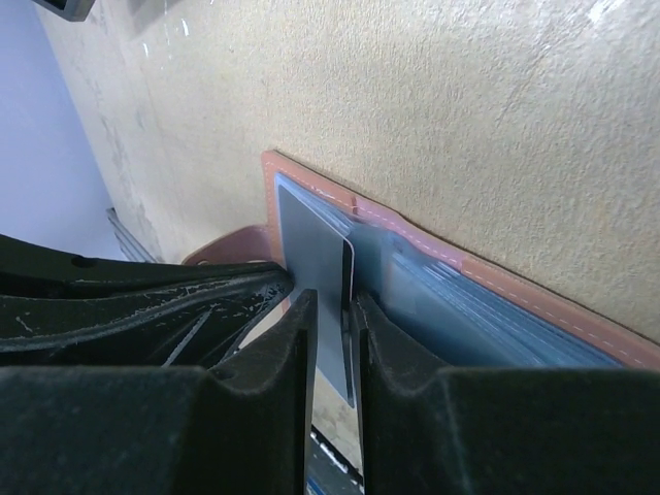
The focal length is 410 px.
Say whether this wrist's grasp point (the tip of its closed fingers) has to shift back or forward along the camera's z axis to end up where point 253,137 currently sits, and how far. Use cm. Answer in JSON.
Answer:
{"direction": "forward", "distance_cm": 2.6}

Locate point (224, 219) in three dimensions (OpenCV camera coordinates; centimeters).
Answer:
(-6.8, -2.0, 24.4)

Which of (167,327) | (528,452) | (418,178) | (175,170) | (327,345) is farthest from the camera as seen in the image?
(175,170)

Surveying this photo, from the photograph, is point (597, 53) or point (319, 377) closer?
point (597, 53)

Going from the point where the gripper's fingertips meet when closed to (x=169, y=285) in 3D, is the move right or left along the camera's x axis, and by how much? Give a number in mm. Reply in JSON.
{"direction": "left", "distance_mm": 64}

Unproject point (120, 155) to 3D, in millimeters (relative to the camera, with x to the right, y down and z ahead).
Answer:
(-230, -104, 427)

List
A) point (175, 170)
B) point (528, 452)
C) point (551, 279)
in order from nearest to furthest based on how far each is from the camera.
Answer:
point (528, 452) < point (551, 279) < point (175, 170)

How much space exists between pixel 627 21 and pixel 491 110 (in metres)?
0.027

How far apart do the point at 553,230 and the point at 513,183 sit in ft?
0.043

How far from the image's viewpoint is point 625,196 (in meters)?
0.072

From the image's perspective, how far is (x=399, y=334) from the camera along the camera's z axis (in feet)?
0.323

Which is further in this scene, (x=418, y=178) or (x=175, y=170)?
(x=175, y=170)

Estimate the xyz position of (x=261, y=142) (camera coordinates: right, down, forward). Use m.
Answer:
(-0.032, -0.047, 0.172)

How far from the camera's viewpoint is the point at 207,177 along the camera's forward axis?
240 millimetres

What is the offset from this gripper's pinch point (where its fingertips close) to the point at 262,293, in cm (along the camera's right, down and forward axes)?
(-3.1, 0.2, 2.4)

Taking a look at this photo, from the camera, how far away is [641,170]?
0.069 metres

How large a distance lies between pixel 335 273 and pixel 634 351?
3.72 inches

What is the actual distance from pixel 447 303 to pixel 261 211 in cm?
11.4

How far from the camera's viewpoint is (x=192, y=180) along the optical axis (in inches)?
10.48

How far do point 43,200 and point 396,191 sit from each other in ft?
2.181

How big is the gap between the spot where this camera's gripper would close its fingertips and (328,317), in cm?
2.3

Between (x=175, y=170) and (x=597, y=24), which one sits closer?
(x=597, y=24)

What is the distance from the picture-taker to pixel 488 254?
10.1cm

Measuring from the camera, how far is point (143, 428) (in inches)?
1.24

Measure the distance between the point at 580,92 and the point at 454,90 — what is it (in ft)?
0.089

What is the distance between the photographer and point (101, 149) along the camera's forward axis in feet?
1.679

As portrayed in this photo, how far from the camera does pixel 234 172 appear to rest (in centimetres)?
20.6
